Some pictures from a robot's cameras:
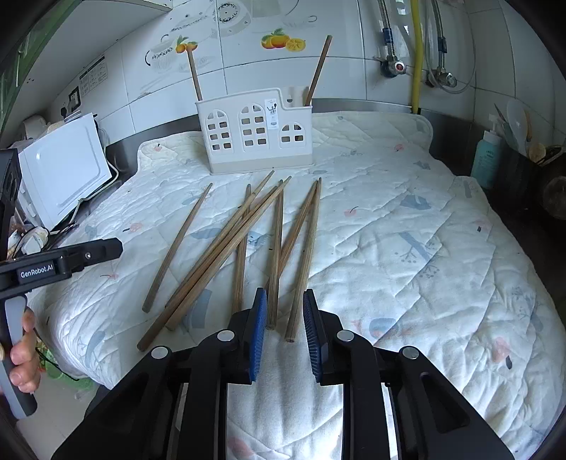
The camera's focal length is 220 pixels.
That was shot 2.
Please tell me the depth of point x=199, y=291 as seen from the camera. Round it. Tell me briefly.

Somewhere near 0.16 meters.

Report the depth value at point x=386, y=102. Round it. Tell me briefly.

Roughly 0.39 meters from the viewpoint.

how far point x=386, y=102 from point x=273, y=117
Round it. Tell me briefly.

About 0.29 meters, straight-line.

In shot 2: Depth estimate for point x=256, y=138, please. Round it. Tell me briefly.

Estimated at 0.33 meters.

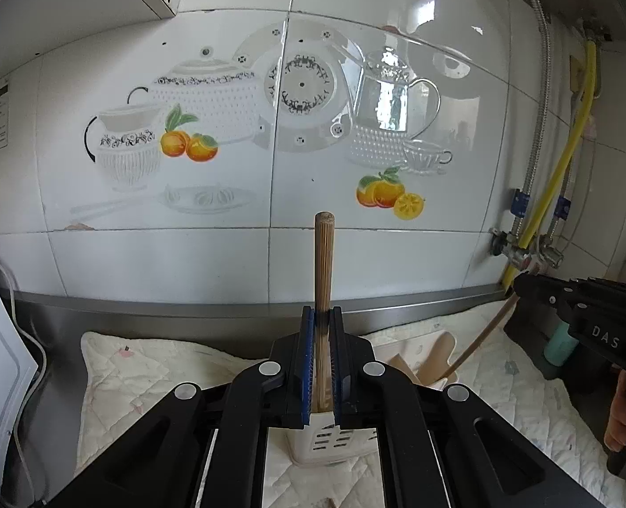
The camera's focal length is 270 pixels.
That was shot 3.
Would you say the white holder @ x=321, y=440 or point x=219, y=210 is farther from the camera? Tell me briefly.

Point x=219, y=210 is the farther one.

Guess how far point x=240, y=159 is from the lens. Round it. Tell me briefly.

0.27 meters from the camera.

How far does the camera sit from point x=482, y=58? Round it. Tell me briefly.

Somewhere near 0.25 meters.

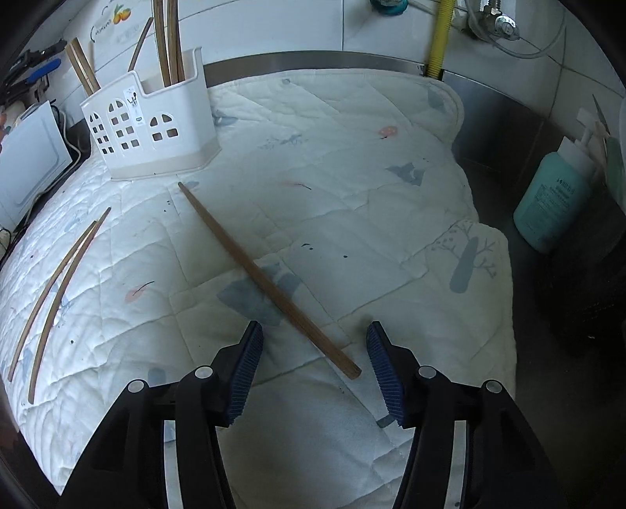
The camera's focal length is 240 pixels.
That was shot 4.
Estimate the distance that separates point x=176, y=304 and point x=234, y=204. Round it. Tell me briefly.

roughly 0.10 meters

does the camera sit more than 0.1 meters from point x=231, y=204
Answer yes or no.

Yes.

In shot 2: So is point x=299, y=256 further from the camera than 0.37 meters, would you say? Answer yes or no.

No.

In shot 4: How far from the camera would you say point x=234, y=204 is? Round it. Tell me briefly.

The depth is 0.19 meters.

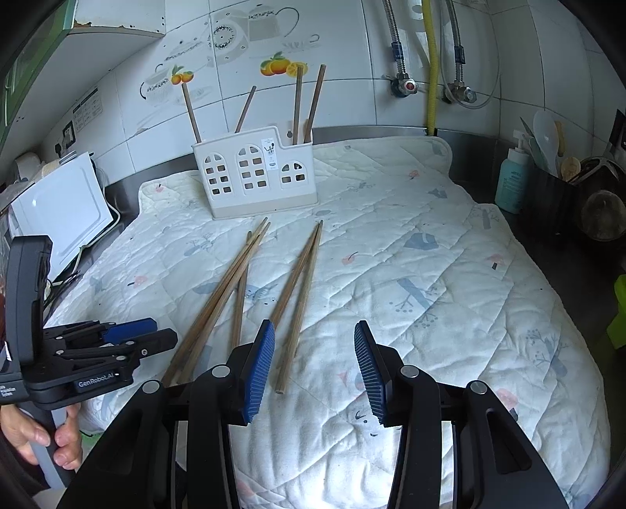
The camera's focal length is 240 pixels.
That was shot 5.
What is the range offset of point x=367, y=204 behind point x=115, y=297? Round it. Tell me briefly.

0.12 meters.

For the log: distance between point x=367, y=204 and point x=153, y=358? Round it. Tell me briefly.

Best guess: 0.37 meters.

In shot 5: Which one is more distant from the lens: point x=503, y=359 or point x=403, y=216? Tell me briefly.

The farther one is point x=403, y=216.

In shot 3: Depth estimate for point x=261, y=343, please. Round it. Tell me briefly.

Estimated at 0.36 meters.

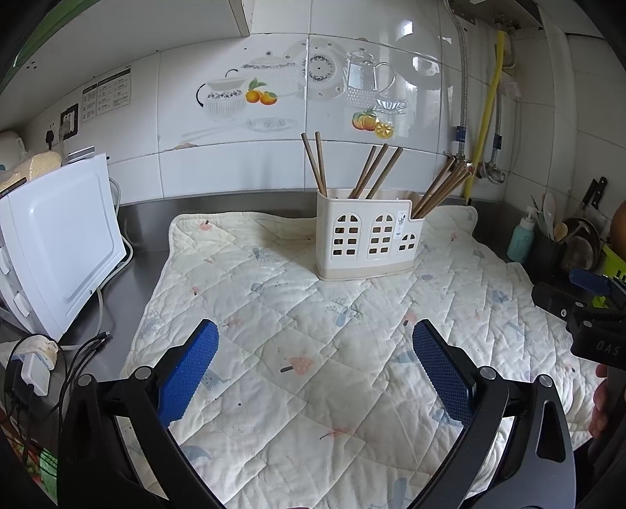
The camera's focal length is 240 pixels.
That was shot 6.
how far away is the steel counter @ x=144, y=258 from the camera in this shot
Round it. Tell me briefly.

0.47 meters.

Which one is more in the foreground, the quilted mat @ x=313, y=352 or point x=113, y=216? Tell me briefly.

Should be the quilted mat @ x=313, y=352.

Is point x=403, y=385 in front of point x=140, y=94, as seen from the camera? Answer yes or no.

Yes.

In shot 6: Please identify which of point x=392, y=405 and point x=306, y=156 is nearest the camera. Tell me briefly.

Point x=392, y=405 is nearer the lens.

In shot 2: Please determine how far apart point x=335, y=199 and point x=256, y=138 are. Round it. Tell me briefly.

That's roughly 0.17 meters.

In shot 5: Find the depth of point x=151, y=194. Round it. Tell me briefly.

Its depth is about 0.53 meters.

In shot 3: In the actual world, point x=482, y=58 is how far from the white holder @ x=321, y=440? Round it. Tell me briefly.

approx 0.51 meters

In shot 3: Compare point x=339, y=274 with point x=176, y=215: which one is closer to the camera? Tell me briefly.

It looks like point x=176, y=215 is nearer.

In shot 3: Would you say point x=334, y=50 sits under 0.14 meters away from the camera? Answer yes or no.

No.

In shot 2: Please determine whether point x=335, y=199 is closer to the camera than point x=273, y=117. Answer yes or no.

Yes.

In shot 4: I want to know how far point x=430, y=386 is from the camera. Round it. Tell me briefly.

0.07 meters or so.

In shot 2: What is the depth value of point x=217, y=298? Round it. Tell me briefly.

It's 0.16 meters away.

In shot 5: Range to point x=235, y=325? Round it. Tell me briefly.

About 0.21 meters from the camera.

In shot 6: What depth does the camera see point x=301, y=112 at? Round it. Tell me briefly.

0.44 meters or so.

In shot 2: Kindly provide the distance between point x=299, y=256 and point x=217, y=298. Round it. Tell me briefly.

They're about 0.08 meters apart.

